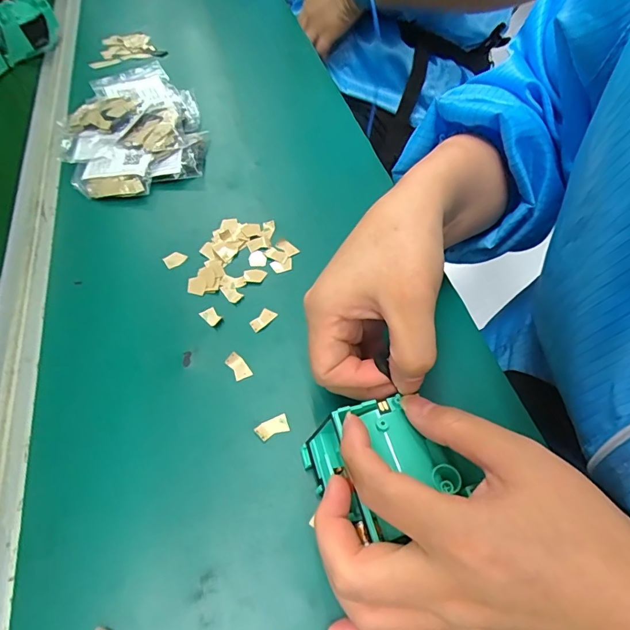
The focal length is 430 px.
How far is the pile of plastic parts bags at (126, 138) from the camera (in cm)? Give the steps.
Edges: (62, 158), (200, 113)
Physical size ≈ 14.6 cm
Apparent size = sqrt((200 - 62)^2 + (158 - 113)^2) = 145 px
Distance from the camera = focal length * physical size / apparent size = 430 * 14.6 / 145 = 43.3 cm
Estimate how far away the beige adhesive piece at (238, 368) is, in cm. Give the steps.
Edges: (231, 353), (247, 378)
Physical size ≈ 2.0 cm
Apparent size = sqrt((247 - 231)^2 + (378 - 353)^2) = 30 px
Distance from the camera = focal length * physical size / apparent size = 430 * 2.0 / 30 = 28.7 cm
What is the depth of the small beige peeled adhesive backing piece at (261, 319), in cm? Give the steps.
Edges: (254, 332), (274, 312)
Physical size ≈ 2.1 cm
Apparent size = sqrt((274 - 254)^2 + (332 - 312)^2) = 28 px
Distance from the camera = focal length * physical size / apparent size = 430 * 2.1 / 28 = 32.2 cm
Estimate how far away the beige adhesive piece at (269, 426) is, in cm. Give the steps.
Edges: (256, 435), (287, 421)
Physical size ≈ 2.1 cm
Apparent size = sqrt((287 - 256)^2 + (435 - 421)^2) = 34 px
Distance from the camera = focal length * physical size / apparent size = 430 * 2.1 / 34 = 26.6 cm
